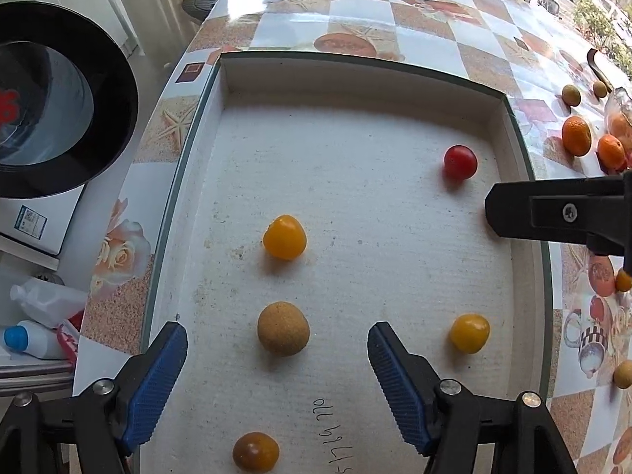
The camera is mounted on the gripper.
Two claims: the red cherry tomato at (460, 160) is to the left of the tan round fruit at (283, 327), or the red cherry tomato at (460, 160) is to the right of the tan round fruit at (283, 327), from the camera's view. Which direction appears in the false claim: right or left?
=> Left
To check whether a tray fits between them, you run a ruler from the tan round fruit at (283, 327) toward the red cherry tomato at (460, 160). Which way in the picture does it point, left or right?
=> Right
If a loop walks image rows from top to bottom, which of the red cherry tomato at (460, 160) or the tan round fruit at (283, 327) does it hit last?
=> The tan round fruit
